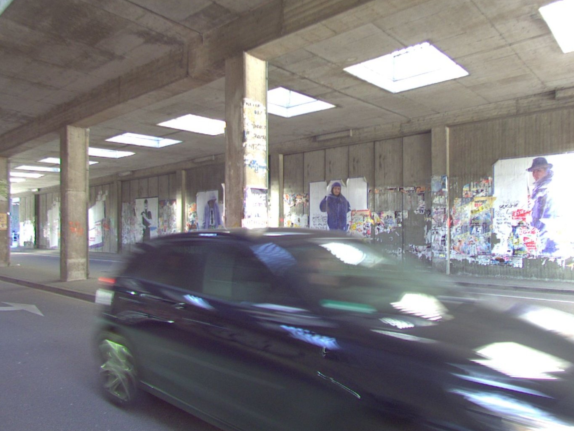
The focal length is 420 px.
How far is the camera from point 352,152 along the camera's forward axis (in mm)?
15350

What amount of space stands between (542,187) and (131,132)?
13.1m

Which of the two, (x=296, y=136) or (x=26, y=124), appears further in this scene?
(x=296, y=136)

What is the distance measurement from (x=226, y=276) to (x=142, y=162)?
60.5 ft

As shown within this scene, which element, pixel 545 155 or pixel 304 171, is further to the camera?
pixel 304 171

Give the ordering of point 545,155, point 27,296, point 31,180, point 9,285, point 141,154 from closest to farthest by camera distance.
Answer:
1. point 27,296
2. point 545,155
3. point 9,285
4. point 141,154
5. point 31,180

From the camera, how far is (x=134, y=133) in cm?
1528

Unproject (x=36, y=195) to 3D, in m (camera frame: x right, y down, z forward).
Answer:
(-21.49, -1.65, 37.10)

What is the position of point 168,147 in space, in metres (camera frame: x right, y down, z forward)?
(-4.97, -2.79, 18.03)

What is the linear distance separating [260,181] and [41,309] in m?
4.97

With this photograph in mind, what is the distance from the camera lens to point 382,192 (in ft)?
47.4

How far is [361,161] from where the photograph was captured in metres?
15.0

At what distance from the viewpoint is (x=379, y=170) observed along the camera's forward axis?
47.8 ft

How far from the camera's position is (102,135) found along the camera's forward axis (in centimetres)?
1552

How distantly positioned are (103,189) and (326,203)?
747 inches

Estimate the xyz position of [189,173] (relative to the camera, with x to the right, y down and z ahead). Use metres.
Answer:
(-5.03, -2.15, 22.21)

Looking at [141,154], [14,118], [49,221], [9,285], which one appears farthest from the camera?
[49,221]

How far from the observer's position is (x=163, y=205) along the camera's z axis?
2393 cm

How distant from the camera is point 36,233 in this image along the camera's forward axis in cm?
3742

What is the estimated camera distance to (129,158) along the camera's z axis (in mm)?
20683

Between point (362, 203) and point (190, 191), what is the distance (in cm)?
1054

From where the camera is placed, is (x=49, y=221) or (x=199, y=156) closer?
(x=199, y=156)

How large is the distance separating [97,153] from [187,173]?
170 inches
